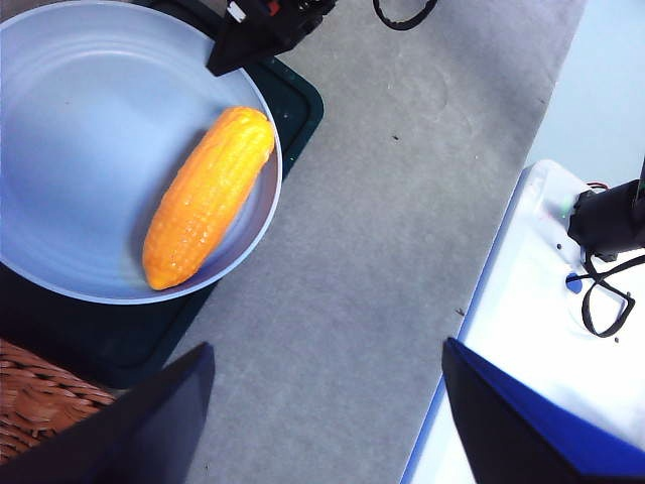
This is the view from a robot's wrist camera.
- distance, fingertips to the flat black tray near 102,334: 228 mm
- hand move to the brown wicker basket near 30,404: left by 160 mm, then down by 95 mm, then forward by 93 mm
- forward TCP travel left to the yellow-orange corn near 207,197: 180 mm
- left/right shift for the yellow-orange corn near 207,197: left by 80 mm
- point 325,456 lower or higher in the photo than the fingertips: lower
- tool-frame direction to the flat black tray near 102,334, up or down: down
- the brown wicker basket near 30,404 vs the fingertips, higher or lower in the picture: lower
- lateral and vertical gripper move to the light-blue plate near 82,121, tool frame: left by 172 mm, then up by 38 mm
